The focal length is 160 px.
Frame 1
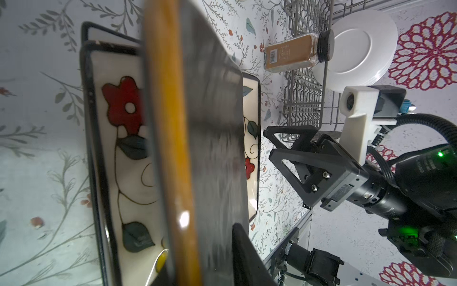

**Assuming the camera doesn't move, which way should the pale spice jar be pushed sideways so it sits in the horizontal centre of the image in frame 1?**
Left.

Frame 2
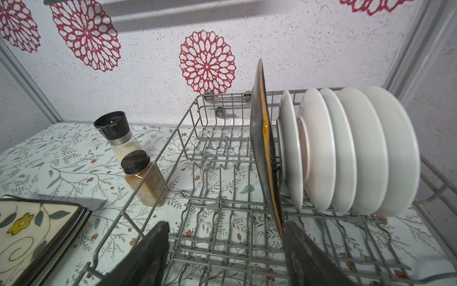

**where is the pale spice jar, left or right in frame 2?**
Left.

